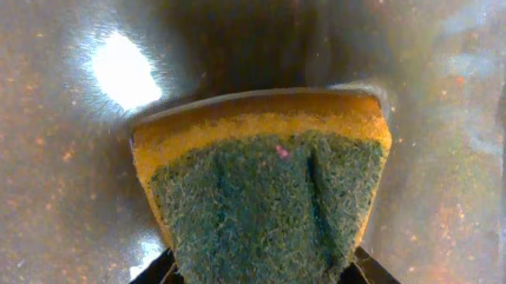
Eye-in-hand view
the sponge near <261, 165> distance to camera - 70 mm
Vertical end effector aim correction toward the sponge near <261, 165> (wrist cam) - Up
